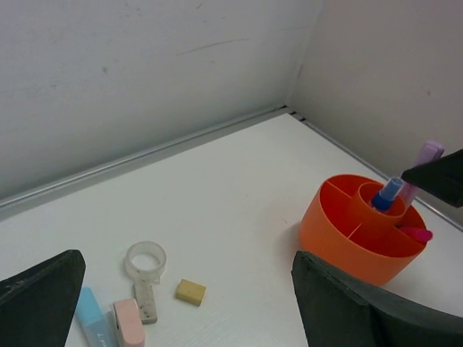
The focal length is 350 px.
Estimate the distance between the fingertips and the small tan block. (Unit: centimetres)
27.8
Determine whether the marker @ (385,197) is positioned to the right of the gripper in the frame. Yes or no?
Yes
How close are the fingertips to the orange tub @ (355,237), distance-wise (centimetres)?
35.8
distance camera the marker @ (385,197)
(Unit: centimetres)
40.8
